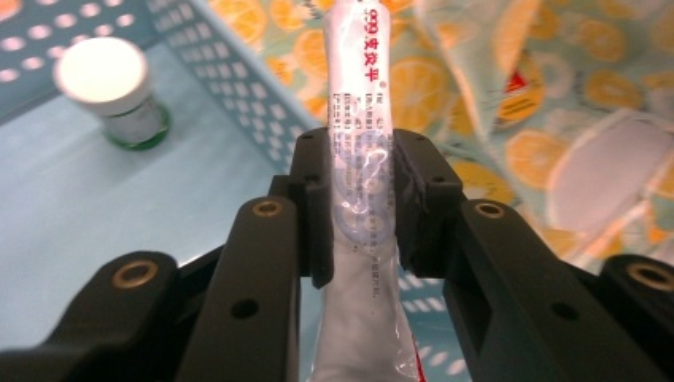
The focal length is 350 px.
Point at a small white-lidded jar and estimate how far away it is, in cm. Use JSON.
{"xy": [102, 72], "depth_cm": 17.2}
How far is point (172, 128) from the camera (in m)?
0.23
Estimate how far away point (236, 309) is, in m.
0.06
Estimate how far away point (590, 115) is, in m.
0.28
